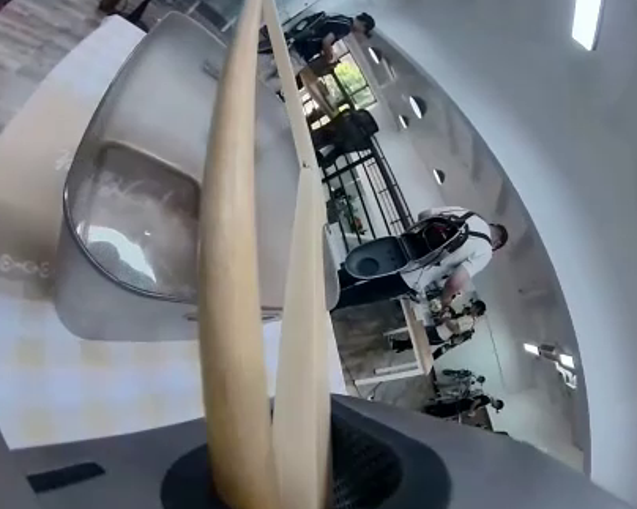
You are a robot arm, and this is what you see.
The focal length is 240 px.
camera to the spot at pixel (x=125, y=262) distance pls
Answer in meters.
0.27

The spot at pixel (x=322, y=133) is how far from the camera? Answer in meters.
2.46

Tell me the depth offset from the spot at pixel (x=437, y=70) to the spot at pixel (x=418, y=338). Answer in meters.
-0.84

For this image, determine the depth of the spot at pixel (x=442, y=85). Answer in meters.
2.95

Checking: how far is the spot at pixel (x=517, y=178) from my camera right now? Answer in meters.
2.21

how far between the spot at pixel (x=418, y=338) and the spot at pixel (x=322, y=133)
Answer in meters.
2.37

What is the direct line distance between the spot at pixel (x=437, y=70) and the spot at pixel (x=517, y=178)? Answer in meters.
2.20

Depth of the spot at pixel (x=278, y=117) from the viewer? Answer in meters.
0.38

